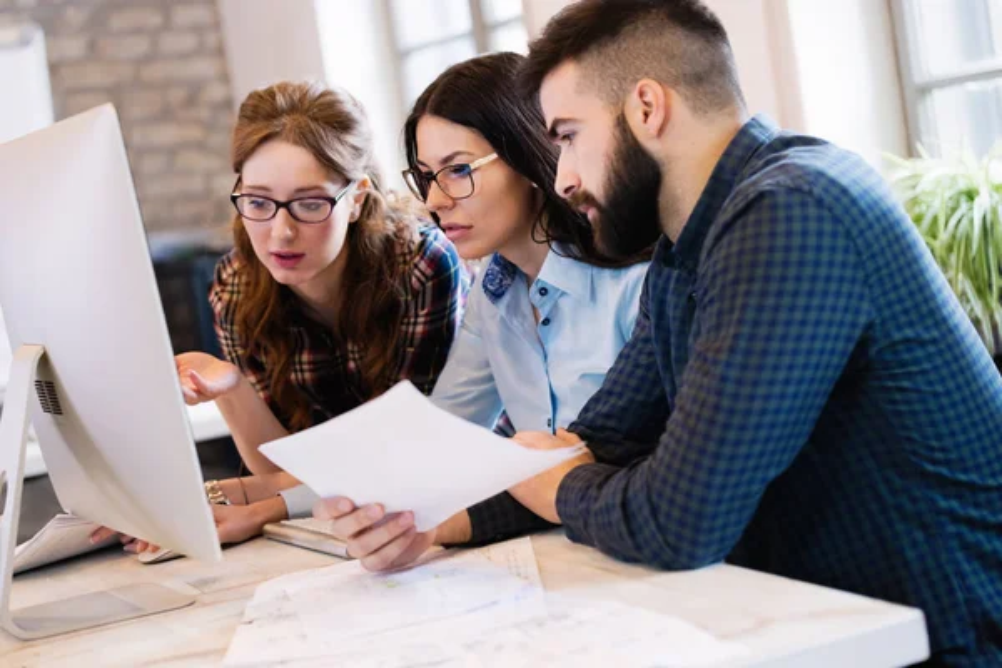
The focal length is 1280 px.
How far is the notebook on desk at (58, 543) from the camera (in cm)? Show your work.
Edges: (13, 566), (115, 535)
Physical size ≈ 15.0 cm
Apparent size = sqrt((115 - 13)^2 + (566 - 535)^2) = 107 px
Distance = focal length * physical size / apparent size = 1280 * 15.0 / 107 = 179.4 cm
